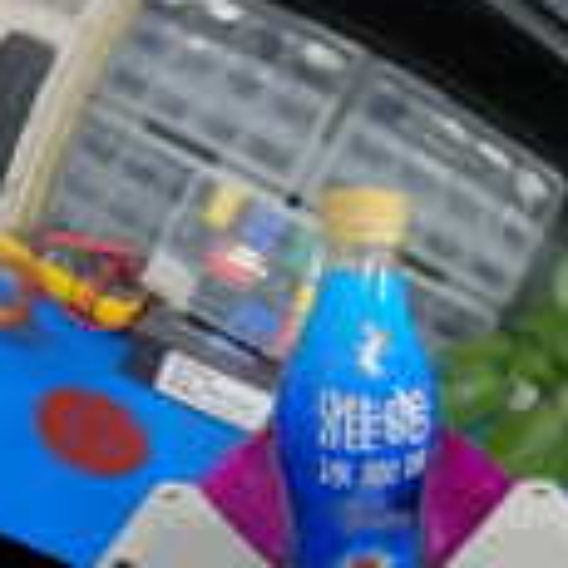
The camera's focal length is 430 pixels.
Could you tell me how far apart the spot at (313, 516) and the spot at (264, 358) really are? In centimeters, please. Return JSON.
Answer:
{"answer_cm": 31.5}
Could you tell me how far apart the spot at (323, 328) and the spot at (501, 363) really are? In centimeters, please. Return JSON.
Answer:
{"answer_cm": 32.4}
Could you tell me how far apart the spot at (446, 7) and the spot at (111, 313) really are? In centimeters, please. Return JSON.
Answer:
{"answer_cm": 43.9}
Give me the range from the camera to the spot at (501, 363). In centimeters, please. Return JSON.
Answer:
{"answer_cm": 36.6}
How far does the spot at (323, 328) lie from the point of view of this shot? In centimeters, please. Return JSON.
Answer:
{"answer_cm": 11.3}
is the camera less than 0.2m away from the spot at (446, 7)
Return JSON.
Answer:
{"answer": false}
